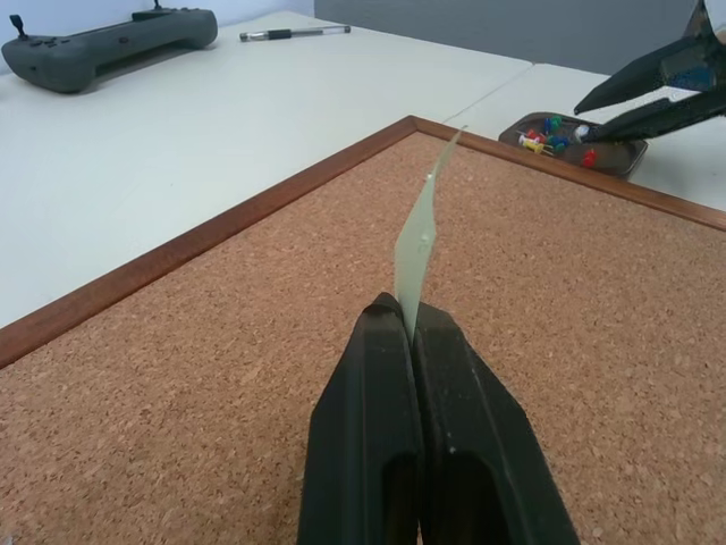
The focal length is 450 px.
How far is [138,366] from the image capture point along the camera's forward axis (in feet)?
0.52

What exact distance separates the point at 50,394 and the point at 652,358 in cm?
21.5

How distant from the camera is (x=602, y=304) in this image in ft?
0.61

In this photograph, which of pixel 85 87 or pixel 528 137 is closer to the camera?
pixel 528 137

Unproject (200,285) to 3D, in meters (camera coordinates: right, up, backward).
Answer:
(-0.070, -0.005, -0.190)

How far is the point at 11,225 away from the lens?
0.24 metres

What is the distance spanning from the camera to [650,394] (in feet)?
0.50

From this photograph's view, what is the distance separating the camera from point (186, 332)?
6.68 inches

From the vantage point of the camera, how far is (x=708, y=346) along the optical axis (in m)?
0.17

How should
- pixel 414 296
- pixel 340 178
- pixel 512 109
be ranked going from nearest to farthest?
pixel 414 296 < pixel 340 178 < pixel 512 109

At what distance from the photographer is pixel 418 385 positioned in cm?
6.8

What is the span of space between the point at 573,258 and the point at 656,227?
2.42 inches

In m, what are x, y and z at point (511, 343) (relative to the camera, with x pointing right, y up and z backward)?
(0.056, -0.026, -0.169)

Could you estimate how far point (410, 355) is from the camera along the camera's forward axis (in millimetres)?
72

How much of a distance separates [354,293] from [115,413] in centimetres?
9.7

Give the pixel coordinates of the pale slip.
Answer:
(422,234)

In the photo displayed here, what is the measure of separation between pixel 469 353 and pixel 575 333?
120 mm

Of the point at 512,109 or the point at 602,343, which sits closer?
the point at 602,343
